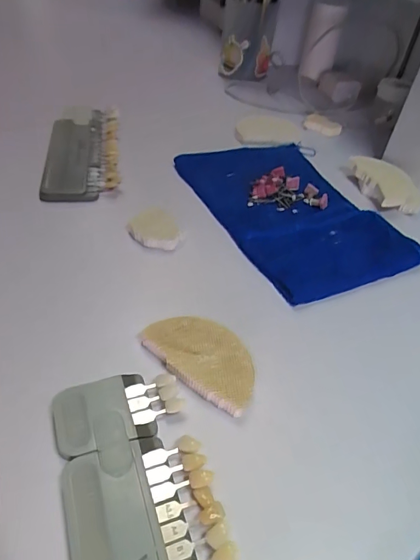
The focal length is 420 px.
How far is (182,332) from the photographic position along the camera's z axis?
260 mm

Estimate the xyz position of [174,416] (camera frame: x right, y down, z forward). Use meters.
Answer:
(-0.019, 0.075, 0.229)

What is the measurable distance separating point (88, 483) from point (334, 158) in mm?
436

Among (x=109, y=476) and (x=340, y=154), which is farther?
(x=340, y=154)

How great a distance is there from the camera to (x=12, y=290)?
1.941ft

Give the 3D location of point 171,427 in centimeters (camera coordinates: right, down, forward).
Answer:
(-2.1, 8.0, 22.7)

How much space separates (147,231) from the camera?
330mm

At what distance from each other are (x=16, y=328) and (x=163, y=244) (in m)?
0.39

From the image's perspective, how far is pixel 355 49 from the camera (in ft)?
2.09

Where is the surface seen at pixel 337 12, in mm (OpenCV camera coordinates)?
(186, -391, 609)

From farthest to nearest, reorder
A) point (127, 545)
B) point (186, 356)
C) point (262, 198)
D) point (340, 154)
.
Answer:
point (340, 154)
point (262, 198)
point (186, 356)
point (127, 545)

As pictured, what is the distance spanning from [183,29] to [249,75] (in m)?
0.45

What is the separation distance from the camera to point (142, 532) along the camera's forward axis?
18.1cm

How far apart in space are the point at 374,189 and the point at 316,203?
73mm

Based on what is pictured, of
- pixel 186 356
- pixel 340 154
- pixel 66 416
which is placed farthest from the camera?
pixel 340 154

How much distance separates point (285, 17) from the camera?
1.995ft

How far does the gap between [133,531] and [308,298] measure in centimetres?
18.9

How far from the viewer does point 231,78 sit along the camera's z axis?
62.9 cm

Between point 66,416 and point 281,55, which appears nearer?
point 66,416

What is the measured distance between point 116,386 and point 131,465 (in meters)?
0.04

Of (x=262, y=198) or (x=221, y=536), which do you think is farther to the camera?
(x=262, y=198)

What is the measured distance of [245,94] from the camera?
62.6 cm

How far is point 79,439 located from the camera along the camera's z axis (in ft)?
0.68
